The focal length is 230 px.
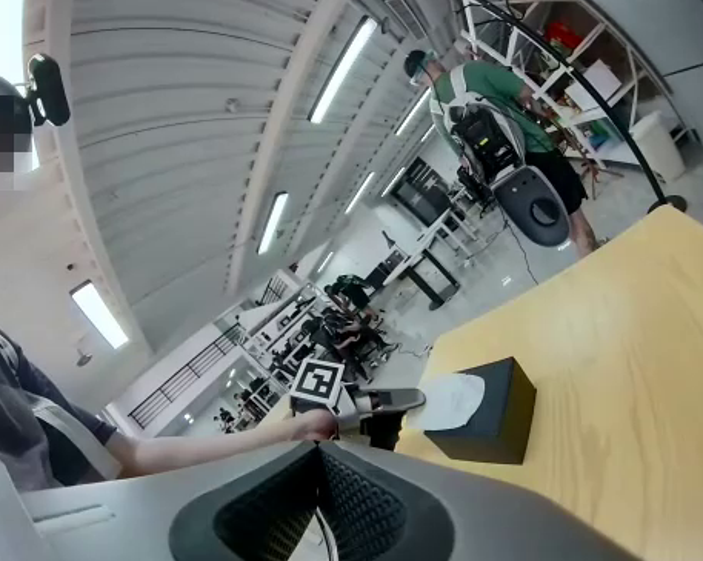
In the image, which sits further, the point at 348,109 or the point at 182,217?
the point at 348,109

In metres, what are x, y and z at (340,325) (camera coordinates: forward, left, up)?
(3.105, 0.140, -0.600)

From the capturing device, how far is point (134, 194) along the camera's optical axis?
1.455 metres

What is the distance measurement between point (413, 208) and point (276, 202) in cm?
298.1

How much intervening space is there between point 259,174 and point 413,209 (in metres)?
3.255

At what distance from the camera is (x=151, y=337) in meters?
2.783

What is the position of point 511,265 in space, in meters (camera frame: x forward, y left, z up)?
(2.327, -1.707, 0.211)

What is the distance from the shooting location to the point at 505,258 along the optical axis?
8.365ft

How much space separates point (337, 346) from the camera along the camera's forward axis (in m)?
3.046

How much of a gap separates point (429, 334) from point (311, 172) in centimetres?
312.8

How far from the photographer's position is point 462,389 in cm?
28.3

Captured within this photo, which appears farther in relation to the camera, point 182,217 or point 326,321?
point 326,321

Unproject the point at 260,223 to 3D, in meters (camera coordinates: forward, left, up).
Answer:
(3.420, 1.364, 0.908)

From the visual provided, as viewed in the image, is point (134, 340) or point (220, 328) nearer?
point (134, 340)

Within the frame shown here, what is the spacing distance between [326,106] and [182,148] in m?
1.506

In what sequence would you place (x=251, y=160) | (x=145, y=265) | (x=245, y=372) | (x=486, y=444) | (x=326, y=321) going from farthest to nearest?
(x=245, y=372) > (x=326, y=321) > (x=251, y=160) > (x=145, y=265) > (x=486, y=444)

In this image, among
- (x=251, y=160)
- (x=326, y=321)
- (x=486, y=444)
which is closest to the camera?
(x=486, y=444)

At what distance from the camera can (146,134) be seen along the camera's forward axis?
124.6 cm

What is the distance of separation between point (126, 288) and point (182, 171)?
1437mm

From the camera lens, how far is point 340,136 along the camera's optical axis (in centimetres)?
372.7

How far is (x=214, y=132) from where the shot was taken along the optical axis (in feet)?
5.928

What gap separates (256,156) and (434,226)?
2644 mm

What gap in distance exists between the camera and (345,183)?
4.835m
